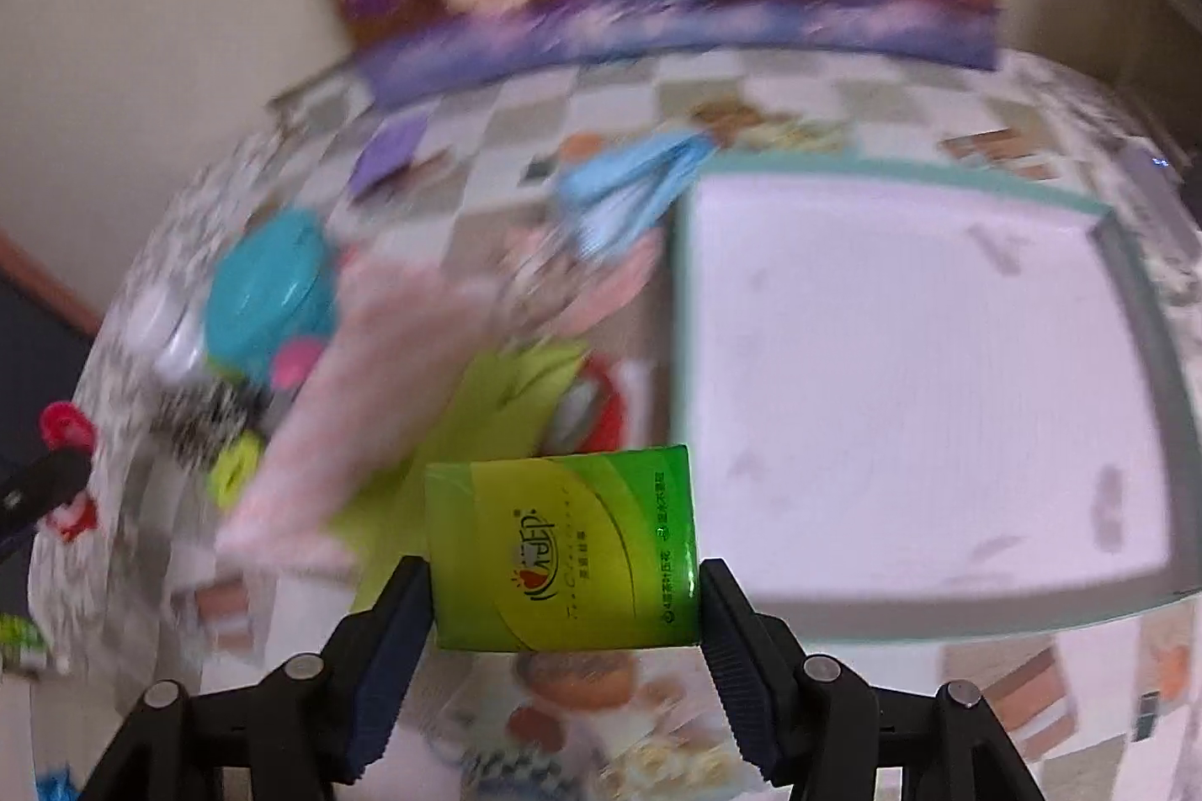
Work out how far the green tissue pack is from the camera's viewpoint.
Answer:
11.0 centimetres.
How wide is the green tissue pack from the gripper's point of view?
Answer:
6.0 centimetres.
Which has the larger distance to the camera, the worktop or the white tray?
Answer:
The white tray.
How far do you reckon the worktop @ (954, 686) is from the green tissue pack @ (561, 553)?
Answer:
8.6 centimetres.
